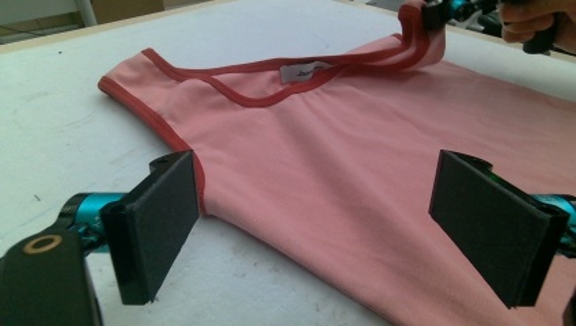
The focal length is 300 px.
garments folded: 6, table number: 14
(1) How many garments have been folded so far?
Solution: 6 garments
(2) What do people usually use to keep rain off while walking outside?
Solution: An umbrella
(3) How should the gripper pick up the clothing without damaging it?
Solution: Pinch an edge of the fabric gently and lift it slowly so it doesn't stretch or snag.
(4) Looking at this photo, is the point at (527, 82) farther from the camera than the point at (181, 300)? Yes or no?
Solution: yes
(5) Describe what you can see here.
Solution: A pink garment with red trim lies on a white table between two black gripper jaws, while a hand at the top right holds another tool gripping part of the fabric.
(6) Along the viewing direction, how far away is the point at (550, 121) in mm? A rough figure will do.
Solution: 254 mm
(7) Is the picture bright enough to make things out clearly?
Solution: Yes, the scene is evenly lit and easy to see, though the image is a little soft.
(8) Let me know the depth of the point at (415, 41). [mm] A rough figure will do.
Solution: 276 mm
